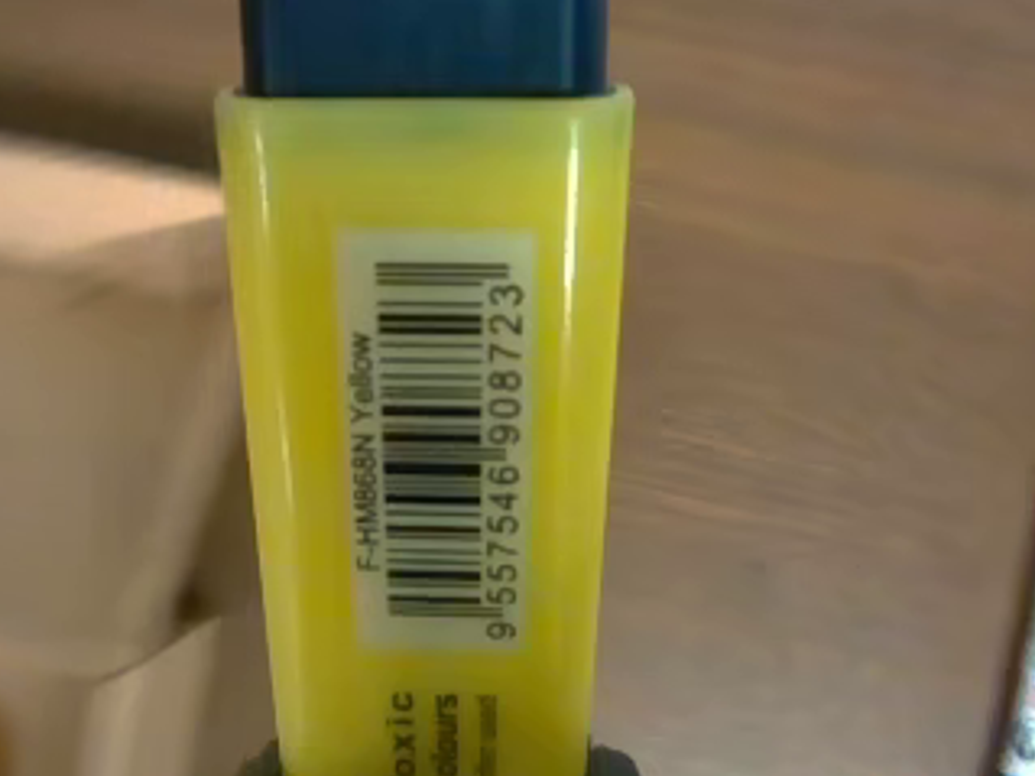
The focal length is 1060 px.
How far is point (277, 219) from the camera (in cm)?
6.2
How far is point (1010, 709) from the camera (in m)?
0.356
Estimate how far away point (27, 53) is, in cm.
36.0
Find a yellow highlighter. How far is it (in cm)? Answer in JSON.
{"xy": [423, 128], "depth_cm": 6.0}
